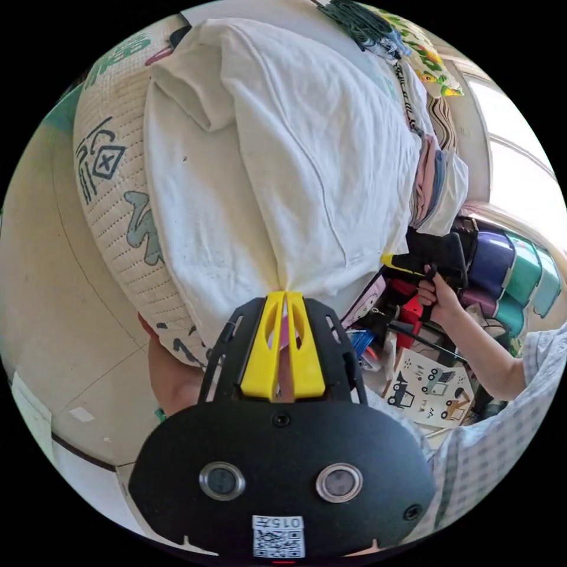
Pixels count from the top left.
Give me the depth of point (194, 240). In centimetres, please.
13.1 cm.
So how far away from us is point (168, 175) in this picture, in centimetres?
9.5 cm.
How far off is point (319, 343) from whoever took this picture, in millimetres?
80 mm.
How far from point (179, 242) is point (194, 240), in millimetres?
13 mm.
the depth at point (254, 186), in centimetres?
13.9 cm.
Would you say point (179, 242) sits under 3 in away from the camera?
No.
